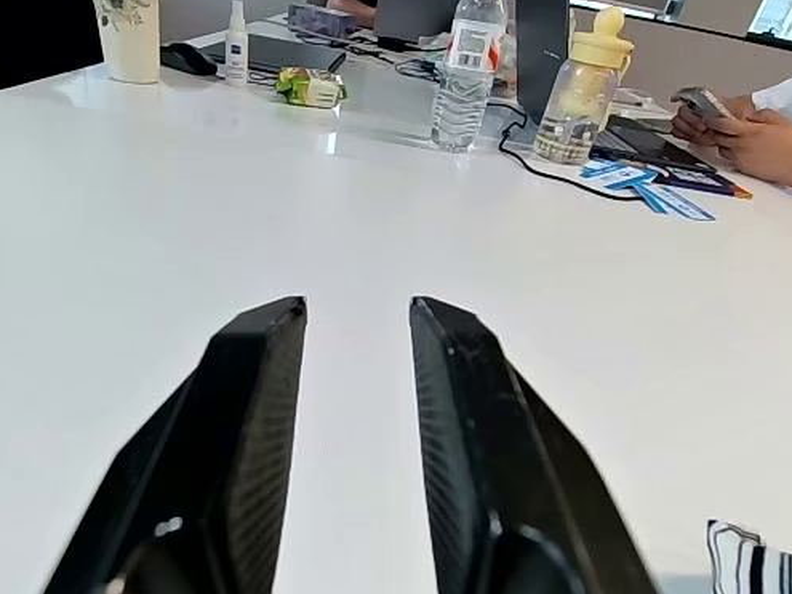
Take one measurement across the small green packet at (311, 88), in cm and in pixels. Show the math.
Real span ≈ 9.7 cm
Opposite edges: (277, 84), (346, 92)
Apparent span = sqrt((346 - 277)^2 + (92 - 84)^2) = 69 px
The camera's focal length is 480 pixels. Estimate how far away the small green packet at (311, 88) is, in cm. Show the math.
Distance from the camera = focal length * real span / apparent span = 480 * 9.7 / 69 = 67.5 cm
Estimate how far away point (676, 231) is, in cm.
50.1
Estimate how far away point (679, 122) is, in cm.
83.1
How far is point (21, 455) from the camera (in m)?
0.193
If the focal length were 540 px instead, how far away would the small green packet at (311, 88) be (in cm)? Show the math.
Distance from the camera = focal length * real span / apparent span = 540 * 9.7 / 69 = 75.9 cm
